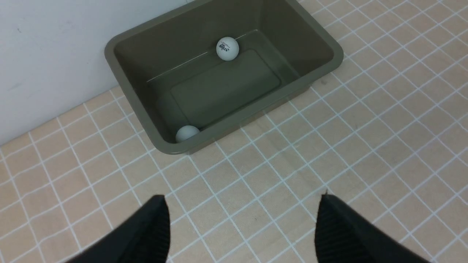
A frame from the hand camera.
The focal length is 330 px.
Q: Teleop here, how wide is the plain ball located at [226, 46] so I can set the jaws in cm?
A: 4.0
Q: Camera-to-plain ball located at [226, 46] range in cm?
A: 56.7
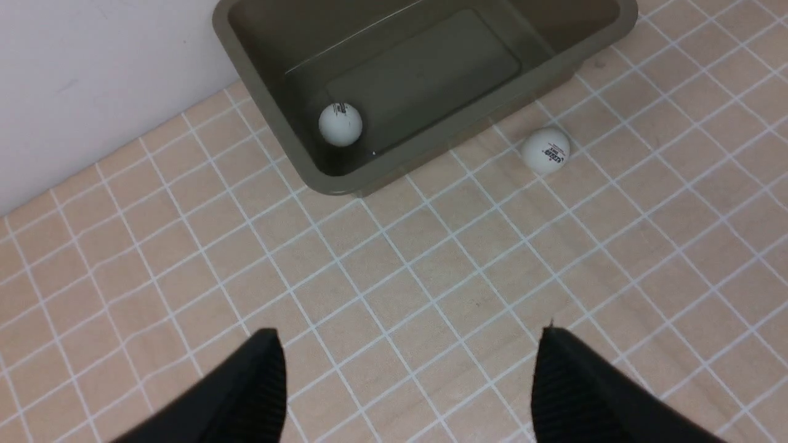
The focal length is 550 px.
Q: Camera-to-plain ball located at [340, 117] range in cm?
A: 49.7
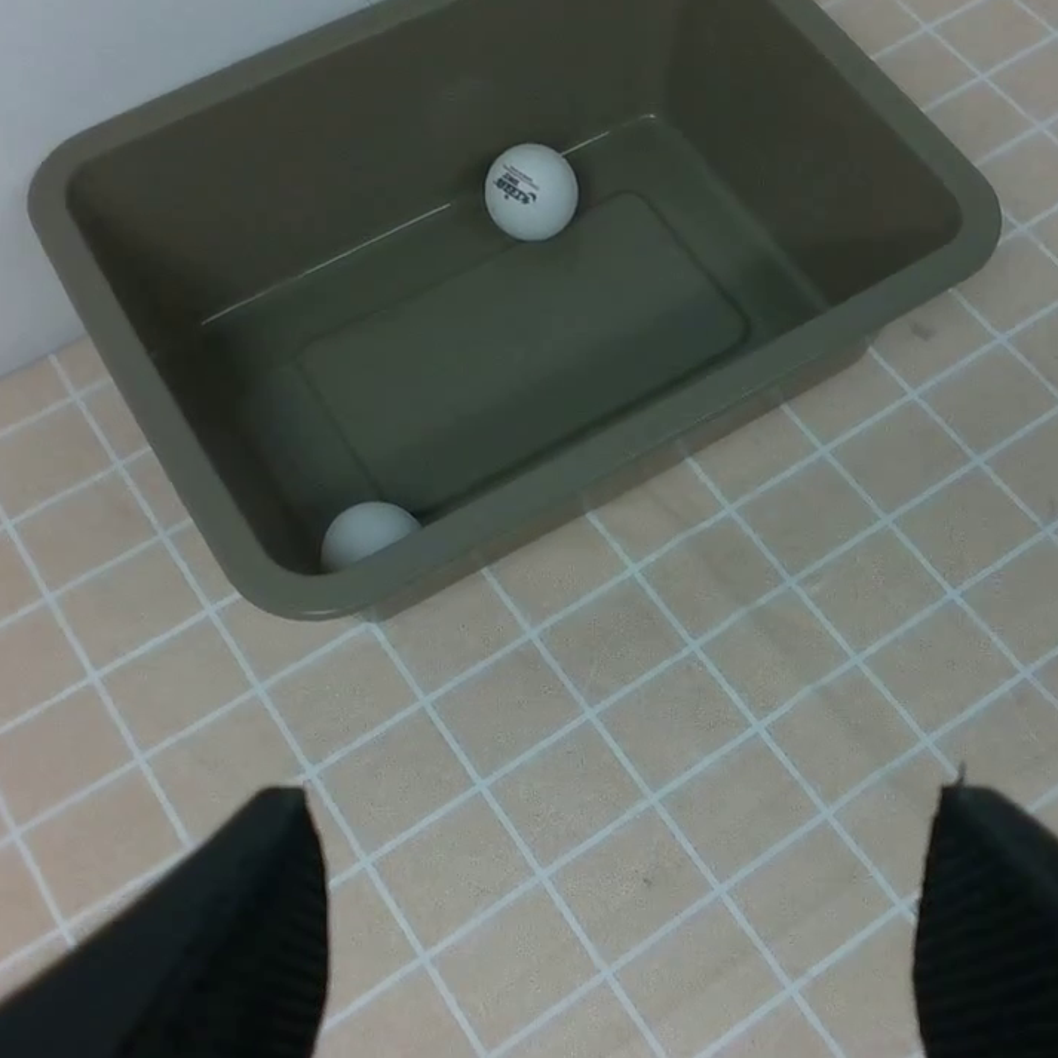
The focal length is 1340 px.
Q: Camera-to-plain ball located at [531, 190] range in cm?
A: 56.7
